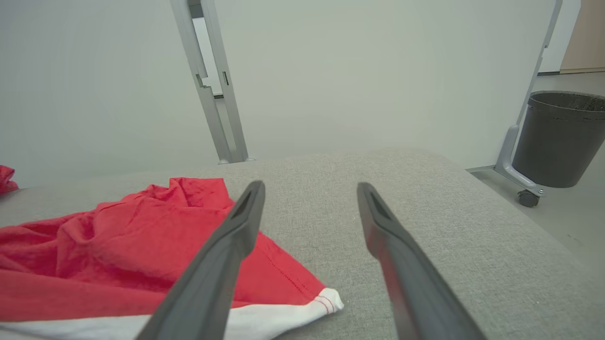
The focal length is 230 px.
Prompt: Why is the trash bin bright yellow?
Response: The bin isn't yellow; it's dark grey.

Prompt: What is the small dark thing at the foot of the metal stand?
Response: A caster wheel

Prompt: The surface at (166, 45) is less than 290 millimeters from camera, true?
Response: No

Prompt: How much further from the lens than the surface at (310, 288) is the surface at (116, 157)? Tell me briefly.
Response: That's about 520 millimeters.

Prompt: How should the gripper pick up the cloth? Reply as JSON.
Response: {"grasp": "pinch a raised fold or edge", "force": "gentle but firm", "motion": "lift slowly straight up"}

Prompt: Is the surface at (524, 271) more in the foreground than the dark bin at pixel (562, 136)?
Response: Yes

